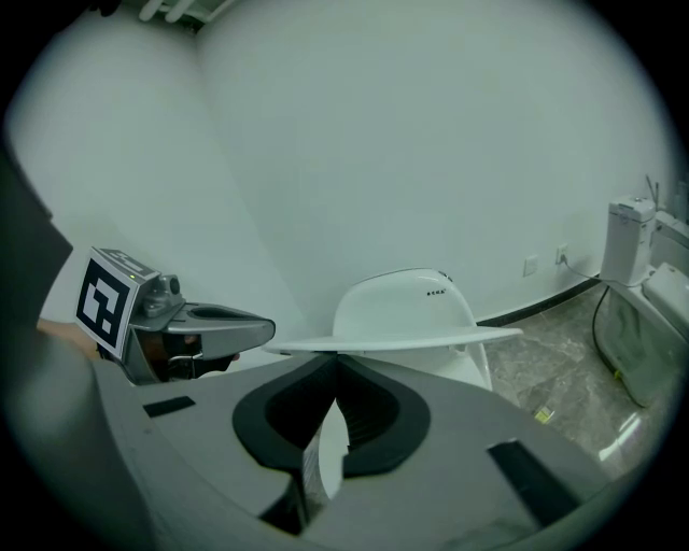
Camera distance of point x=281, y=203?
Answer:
The camera sees point x=281, y=203 at a depth of 687 millimetres.
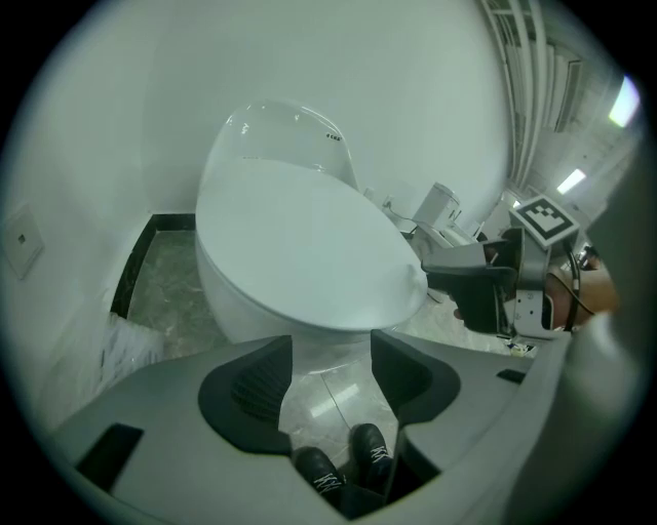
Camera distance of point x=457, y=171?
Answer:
The camera sees point x=457, y=171 at a depth of 1262 millimetres.
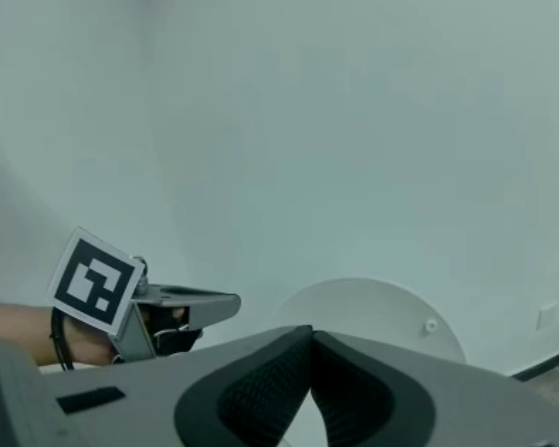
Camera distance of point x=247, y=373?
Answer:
The camera sees point x=247, y=373 at a depth of 64 millimetres.
